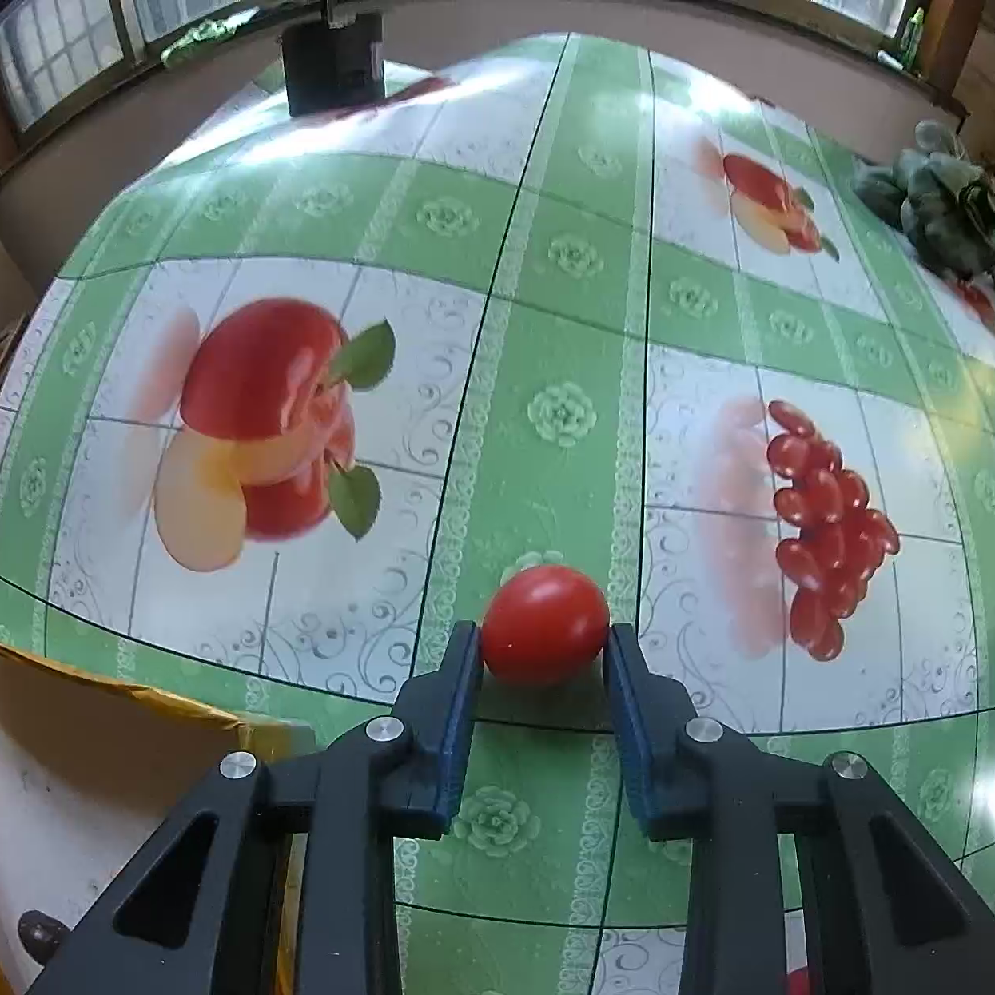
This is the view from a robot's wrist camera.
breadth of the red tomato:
1.2 inches
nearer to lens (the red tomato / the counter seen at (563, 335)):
the red tomato
